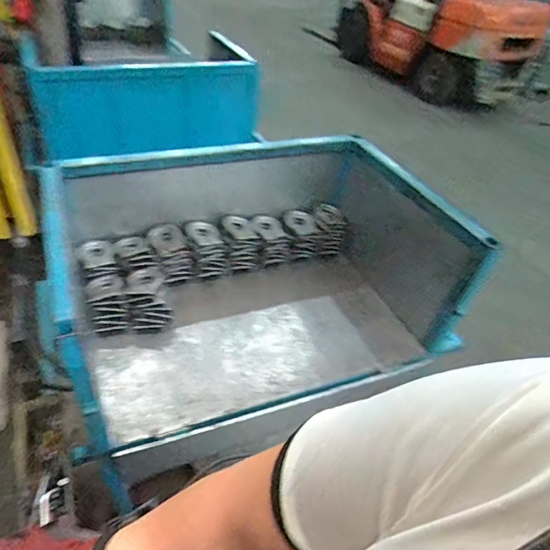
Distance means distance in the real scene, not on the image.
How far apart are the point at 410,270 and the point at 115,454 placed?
3.481 feet

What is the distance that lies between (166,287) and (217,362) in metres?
0.30

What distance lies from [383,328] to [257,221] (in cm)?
55.3

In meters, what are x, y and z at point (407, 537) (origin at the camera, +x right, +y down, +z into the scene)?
(0.059, 0.117, 0.187)

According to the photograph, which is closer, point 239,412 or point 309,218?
point 239,412

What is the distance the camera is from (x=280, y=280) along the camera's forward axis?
1556 mm

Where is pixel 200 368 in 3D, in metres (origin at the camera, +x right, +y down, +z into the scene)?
(-0.210, 0.261, 1.157)

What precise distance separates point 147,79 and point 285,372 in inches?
64.08

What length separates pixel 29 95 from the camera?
1.95 m

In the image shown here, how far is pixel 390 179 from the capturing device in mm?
1313

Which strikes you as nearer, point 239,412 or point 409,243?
point 239,412

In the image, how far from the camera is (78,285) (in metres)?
1.14

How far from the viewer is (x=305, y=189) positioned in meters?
1.54

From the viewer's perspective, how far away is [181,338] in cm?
121.6

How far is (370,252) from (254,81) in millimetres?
1021

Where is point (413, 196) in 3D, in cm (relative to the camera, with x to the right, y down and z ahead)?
(40.1, -22.5, 126.8)

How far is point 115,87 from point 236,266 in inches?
48.79

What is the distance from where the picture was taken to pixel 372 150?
4.507 feet

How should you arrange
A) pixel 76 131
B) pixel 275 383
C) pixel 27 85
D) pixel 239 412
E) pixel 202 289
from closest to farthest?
pixel 239 412, pixel 275 383, pixel 202 289, pixel 27 85, pixel 76 131

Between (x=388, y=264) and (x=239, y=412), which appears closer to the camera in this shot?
(x=239, y=412)

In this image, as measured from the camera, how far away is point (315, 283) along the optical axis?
163.3cm

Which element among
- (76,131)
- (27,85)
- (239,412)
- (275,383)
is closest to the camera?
(239,412)

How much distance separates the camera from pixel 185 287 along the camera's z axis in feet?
4.46
